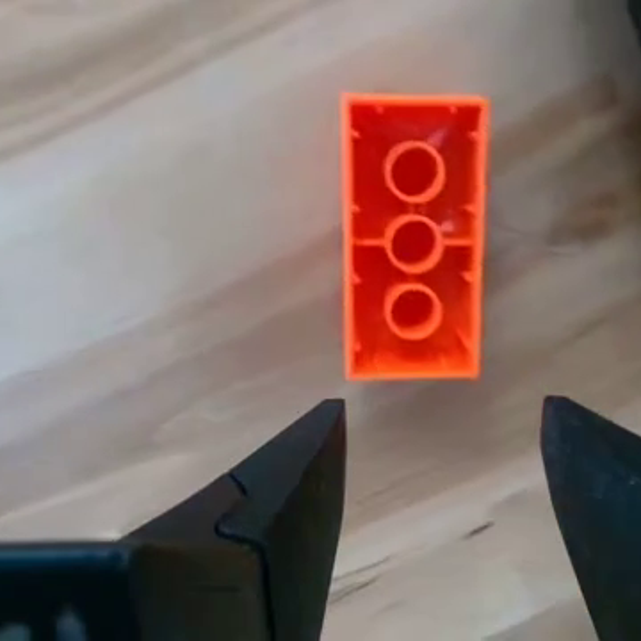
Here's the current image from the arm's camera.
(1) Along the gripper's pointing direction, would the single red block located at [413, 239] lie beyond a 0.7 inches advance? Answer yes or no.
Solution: Yes
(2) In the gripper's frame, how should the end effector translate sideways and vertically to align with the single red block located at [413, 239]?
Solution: Left: 0.2 inches and up: 1.0 inches
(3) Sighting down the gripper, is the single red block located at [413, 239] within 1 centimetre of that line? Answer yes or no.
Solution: No
